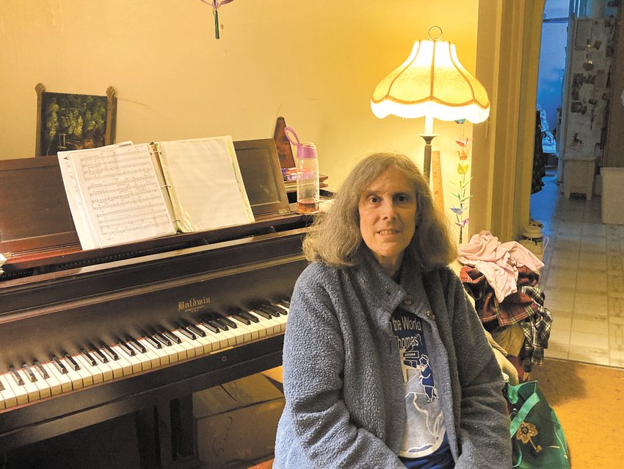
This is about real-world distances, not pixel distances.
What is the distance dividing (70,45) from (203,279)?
116cm

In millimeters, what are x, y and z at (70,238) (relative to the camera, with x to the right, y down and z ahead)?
(-737, 12, 1776)

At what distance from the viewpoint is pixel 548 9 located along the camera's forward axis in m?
9.34

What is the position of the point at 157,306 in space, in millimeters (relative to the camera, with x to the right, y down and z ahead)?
(-484, 224, 1825)

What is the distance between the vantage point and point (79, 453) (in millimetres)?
2309

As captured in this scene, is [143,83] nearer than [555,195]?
Yes

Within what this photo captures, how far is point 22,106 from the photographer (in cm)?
227

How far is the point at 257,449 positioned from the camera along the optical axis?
2369 millimetres

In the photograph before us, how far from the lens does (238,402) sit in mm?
2387

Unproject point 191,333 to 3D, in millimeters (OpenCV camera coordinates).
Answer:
(-380, 313, 1848)

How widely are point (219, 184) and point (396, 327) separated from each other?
35.9 inches

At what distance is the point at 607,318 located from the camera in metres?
3.96

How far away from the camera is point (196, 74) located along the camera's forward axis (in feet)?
8.81

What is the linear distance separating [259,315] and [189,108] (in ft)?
3.85

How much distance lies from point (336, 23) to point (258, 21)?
0.46 meters

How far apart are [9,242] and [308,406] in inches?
40.6

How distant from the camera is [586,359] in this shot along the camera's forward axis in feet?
11.1

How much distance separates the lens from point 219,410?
2350 millimetres

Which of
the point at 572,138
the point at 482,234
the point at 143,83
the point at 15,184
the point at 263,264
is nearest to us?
the point at 15,184

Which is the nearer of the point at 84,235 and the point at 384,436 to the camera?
the point at 384,436

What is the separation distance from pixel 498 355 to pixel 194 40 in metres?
1.88

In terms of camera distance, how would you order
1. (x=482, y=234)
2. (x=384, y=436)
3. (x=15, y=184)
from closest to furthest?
(x=384, y=436)
(x=15, y=184)
(x=482, y=234)
